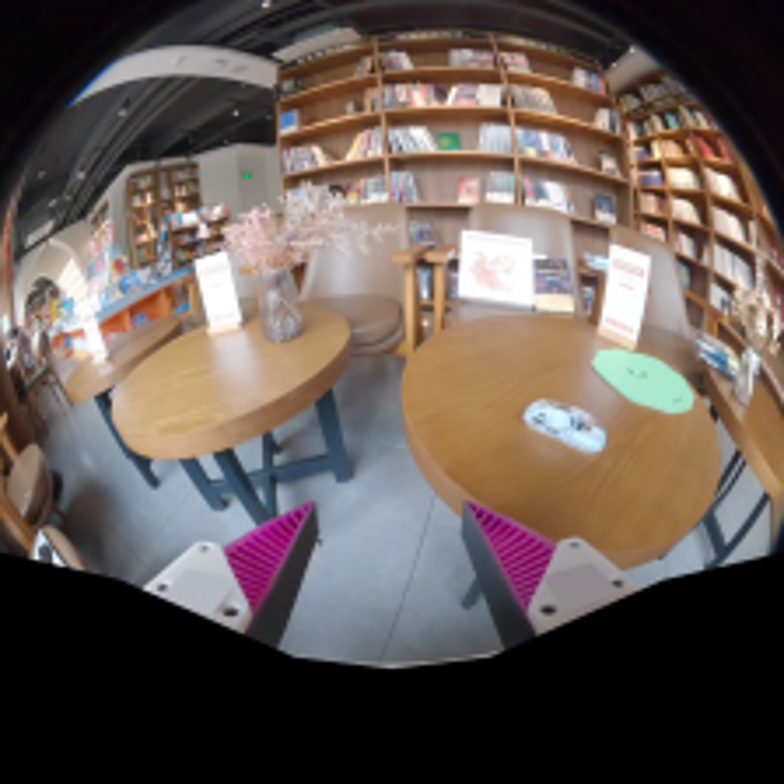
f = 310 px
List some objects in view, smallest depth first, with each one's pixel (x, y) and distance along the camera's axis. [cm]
- white sign stand: [628, 274], 47.7 cm
- pink dried flower bouquet: [264, 239], 49.3 cm
- gray glass vase: [278, 292], 56.8 cm
- white sign stand: [215, 271], 65.0 cm
- book: [551, 278], 100.7 cm
- beige chair: [547, 232], 102.3 cm
- framed picture: [495, 267], 106.6 cm
- beige chair: [376, 285], 126.0 cm
- book: [603, 208], 148.3 cm
- book: [498, 183], 158.1 cm
- book: [446, 141], 163.1 cm
- book: [467, 187], 182.9 cm

